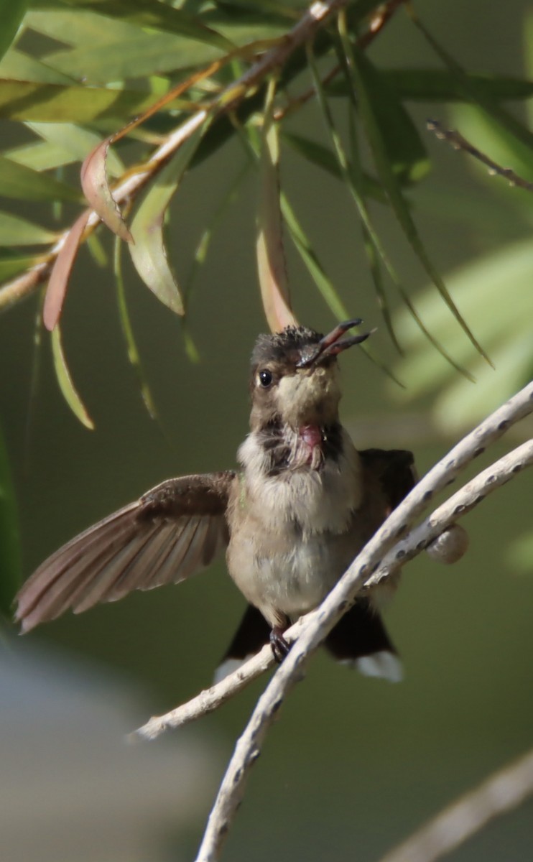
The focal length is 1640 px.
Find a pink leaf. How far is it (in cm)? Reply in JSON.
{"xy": [63, 272], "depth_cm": 32.1}
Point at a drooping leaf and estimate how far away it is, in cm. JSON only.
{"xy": [364, 212], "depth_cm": 32.4}
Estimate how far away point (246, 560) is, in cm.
40.3
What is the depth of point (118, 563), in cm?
42.2
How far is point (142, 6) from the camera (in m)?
0.327
